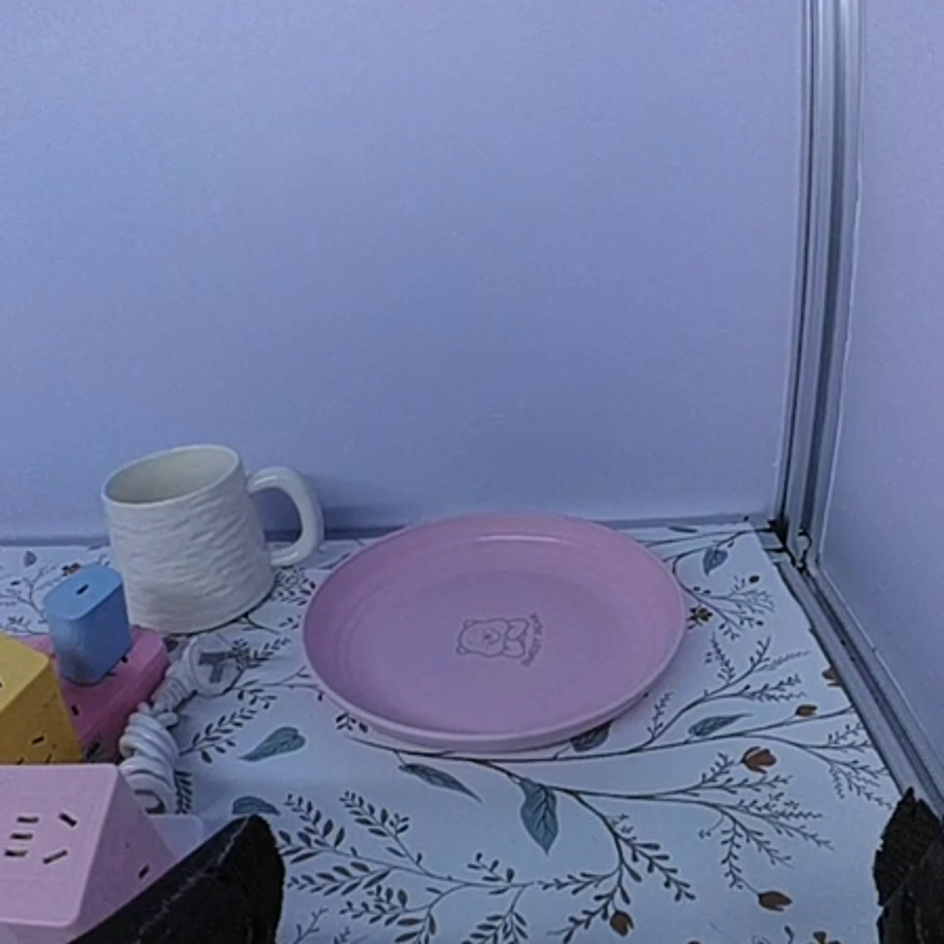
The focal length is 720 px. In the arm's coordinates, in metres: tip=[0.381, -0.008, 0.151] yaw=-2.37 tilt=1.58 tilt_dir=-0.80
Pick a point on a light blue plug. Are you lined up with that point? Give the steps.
Light blue plug: pixel (85, 608)
Where the gripper would land if it went straight down: below the image
Offset right in the image ≈ -0.224 m
Offset up in the image ≈ 0.162 m
Image right, in the arm's axes = (cos(yaw), sin(yaw)) = (cos(-2.37), sin(-2.37)) = (-0.717, -0.697)
Image up, in the arm's axes = (-sin(yaw), cos(yaw)) = (0.697, -0.717)
Move = offset right × image right + offset up × image up = -0.224 × (-0.717, -0.697) + 0.162 × (0.697, -0.717) = (0.274, 0.040) m
Goal = tip + move = (0.381, -0.008) + (0.274, 0.040) = (0.655, 0.032) m
Distance to move = √(0.274² + 0.040²) = 0.277 m
Lined up (within 0.02 m)? 0.277 ≥ 0.02, so no
